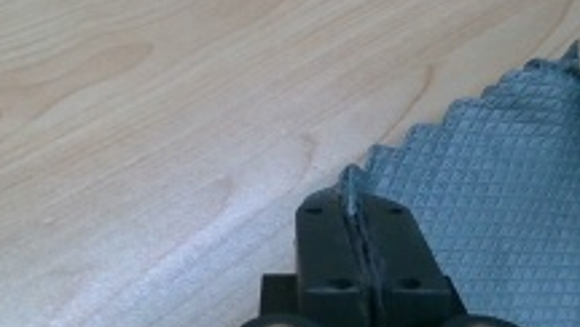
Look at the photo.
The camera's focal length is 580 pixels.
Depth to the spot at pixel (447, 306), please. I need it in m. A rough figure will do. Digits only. 0.07
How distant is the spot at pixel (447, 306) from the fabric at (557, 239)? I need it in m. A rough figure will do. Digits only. 0.07
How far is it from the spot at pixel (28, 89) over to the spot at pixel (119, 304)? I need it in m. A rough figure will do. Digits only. 0.07
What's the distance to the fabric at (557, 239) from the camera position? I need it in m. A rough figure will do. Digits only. 0.13
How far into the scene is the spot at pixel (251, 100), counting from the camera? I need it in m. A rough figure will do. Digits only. 0.19
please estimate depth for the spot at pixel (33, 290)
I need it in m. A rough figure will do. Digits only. 0.14
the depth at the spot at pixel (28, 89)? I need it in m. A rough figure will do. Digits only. 0.18
